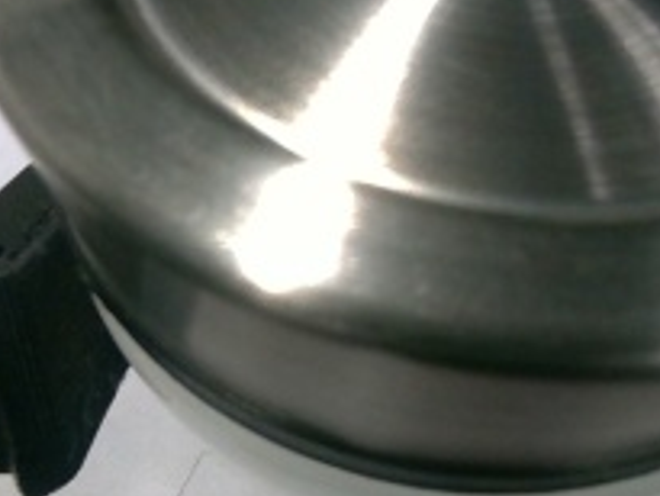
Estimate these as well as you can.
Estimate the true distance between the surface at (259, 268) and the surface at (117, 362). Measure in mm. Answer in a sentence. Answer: In the real scene, the surface at (259, 268) and the surface at (117, 362) are separated by 51 mm, point to point.
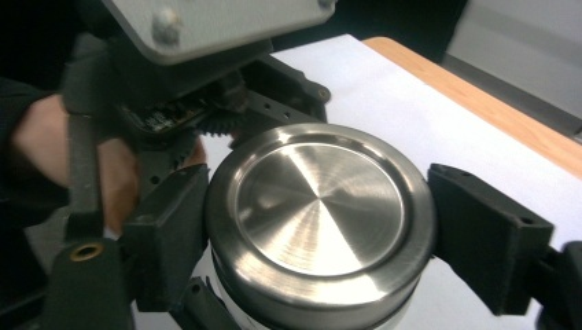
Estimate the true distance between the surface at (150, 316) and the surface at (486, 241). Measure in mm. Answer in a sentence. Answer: In the real scene, the surface at (150, 316) and the surface at (486, 241) are separated by 248 mm, point to point.
